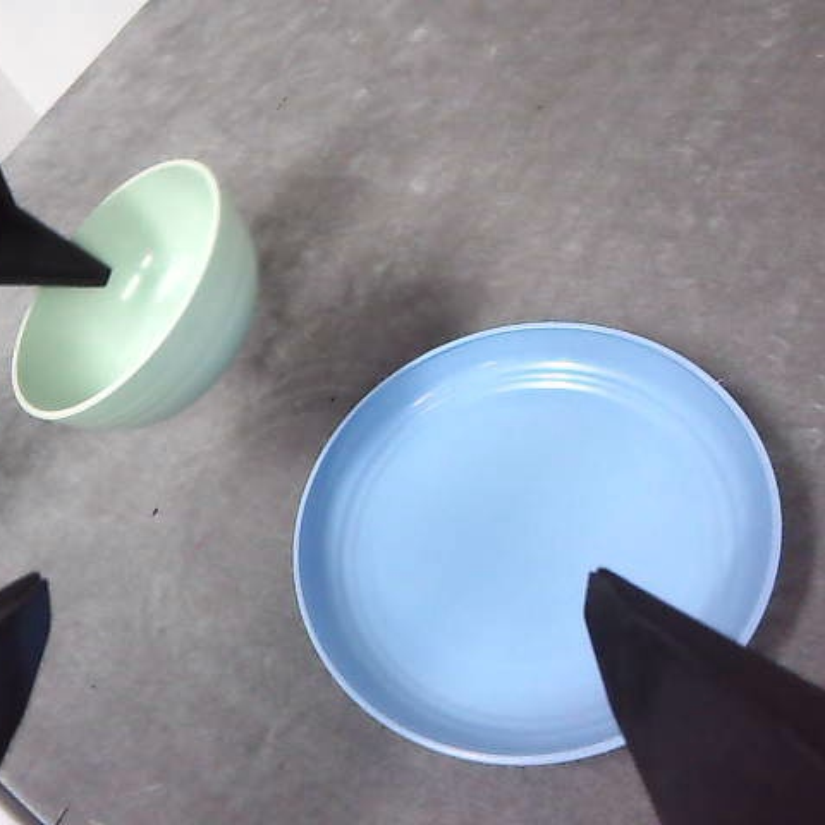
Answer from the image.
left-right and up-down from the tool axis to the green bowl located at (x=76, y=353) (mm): 128 left and 48 down
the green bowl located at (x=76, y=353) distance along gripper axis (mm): 290
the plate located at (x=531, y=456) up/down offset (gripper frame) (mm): 80 down
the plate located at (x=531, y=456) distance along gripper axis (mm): 226
